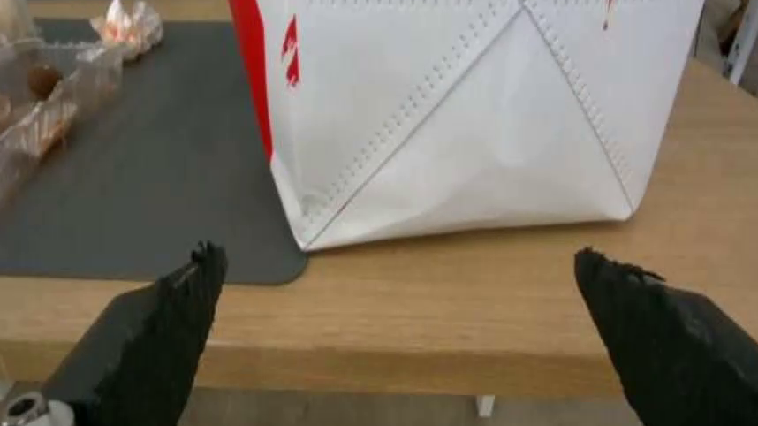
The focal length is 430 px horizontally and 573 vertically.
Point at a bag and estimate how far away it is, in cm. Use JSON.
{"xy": [473, 92], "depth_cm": 20.4}
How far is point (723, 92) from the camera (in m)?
0.40
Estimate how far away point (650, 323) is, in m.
0.10
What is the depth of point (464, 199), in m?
0.23
